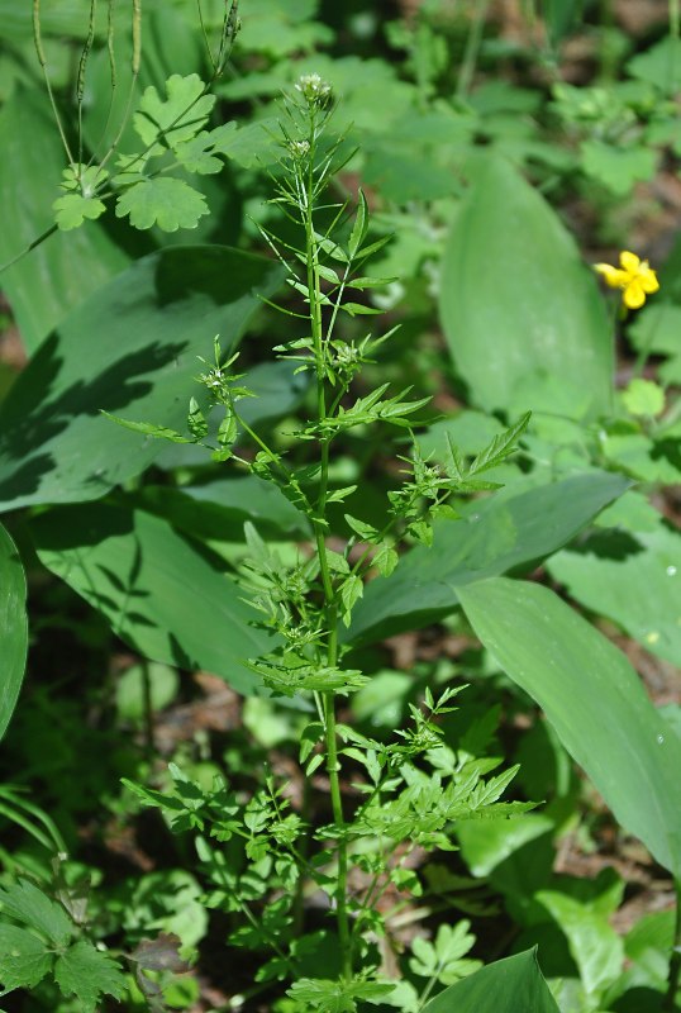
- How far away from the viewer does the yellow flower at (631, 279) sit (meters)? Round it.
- Around 0.70 m.
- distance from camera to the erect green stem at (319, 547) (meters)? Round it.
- Around 0.52 m.
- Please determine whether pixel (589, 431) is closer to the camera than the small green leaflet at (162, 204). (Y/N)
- N.
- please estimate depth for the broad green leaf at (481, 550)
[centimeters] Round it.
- Around 62 cm.
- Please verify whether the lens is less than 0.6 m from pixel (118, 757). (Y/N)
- N.
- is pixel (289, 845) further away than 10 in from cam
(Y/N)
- Y.
